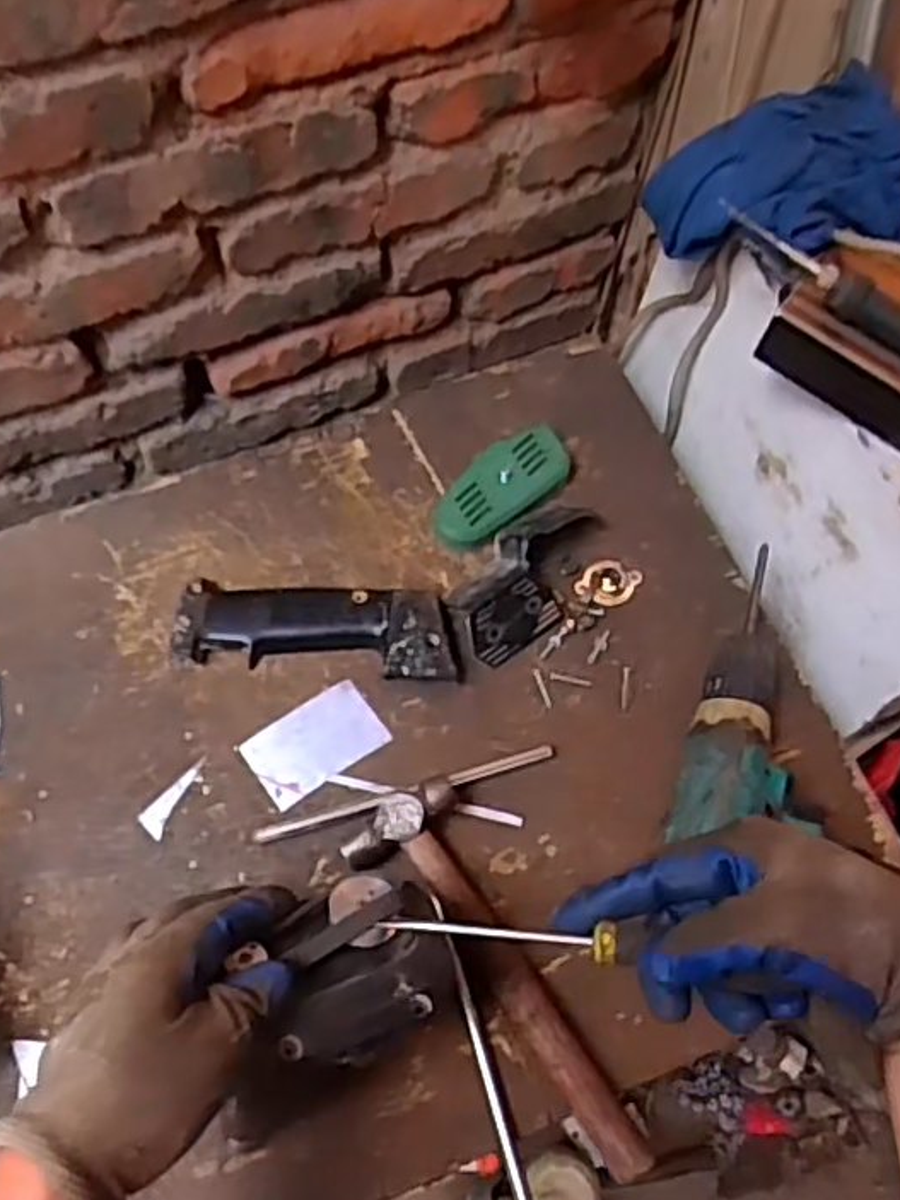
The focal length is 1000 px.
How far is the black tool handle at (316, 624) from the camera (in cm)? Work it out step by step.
Edge pixels: (174, 624), (454, 639)
Physical size ≈ 17.8 cm
Apparent size = √((454 − 174)² + (639 − 624)²) = 280 px
Depth = focal length × physical size ÷ apparent size = 1000 × 17.8 ÷ 280 = 63.6 cm
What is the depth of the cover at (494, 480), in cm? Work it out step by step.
Edge pixels: (433, 532), (563, 440)
Physical size ≈ 10.6 cm
Apparent size = √((563 − 433)² + (532 − 440)²) = 159 px
Depth = focal length × physical size ÷ apparent size = 1000 × 10.6 ÷ 159 = 66.7 cm
